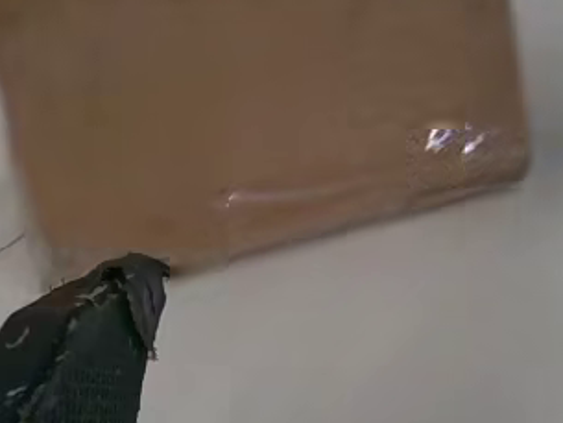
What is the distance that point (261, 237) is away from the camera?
29.6cm

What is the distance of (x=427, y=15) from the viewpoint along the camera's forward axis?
0.298 meters

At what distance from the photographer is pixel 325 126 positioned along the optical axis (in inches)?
11.60

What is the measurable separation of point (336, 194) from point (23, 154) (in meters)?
0.120

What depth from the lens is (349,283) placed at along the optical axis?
0.283 metres

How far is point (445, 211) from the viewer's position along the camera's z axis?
308mm

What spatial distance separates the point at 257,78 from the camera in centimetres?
28.7

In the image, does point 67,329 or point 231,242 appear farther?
point 231,242

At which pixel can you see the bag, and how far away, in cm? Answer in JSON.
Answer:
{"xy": [257, 89], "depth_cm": 28.7}

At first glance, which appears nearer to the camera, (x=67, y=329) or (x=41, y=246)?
(x=67, y=329)

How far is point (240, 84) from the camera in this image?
286 mm

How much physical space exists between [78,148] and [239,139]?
0.060m

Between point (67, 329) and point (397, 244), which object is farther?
point (397, 244)

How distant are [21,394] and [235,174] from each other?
0.225 meters

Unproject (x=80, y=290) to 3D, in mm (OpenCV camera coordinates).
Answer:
(-23, 9, 86)

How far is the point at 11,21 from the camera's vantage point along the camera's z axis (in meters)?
0.264

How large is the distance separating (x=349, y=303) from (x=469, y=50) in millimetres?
119

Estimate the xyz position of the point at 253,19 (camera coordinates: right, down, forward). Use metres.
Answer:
(-0.010, -0.074, 0.283)
